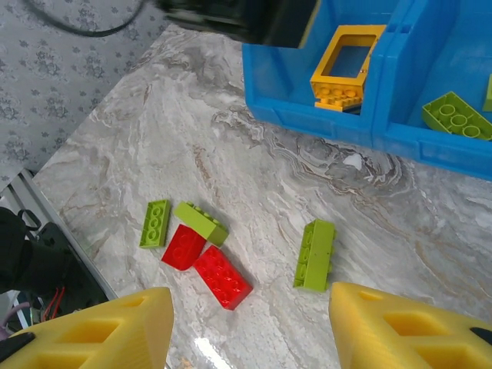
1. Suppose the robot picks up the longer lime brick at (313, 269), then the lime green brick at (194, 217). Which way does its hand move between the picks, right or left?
Left.
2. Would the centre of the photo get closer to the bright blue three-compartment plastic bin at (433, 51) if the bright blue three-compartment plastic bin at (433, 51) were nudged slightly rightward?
No.
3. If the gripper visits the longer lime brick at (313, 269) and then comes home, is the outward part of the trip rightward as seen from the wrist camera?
Yes.
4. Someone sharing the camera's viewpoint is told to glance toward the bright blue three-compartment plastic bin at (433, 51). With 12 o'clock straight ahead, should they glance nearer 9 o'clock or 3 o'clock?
3 o'clock.
